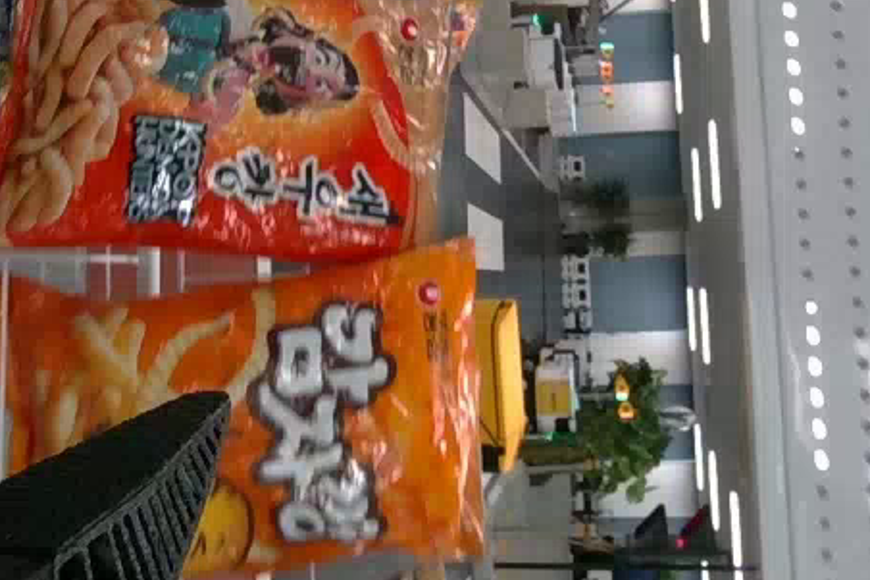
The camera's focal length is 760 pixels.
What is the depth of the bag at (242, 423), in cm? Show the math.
Actual span ≈ 13.6 cm
Edges: (231, 285), (254, 570)
Span in the image = sqrt((254 - 231)^2 + (570 - 285)^2) = 286 px
Depth = focal length * actual span / span in the image = 760 * 13.6 / 286 = 36.1 cm
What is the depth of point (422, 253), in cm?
40.1
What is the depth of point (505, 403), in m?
3.34
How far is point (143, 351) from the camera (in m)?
0.34
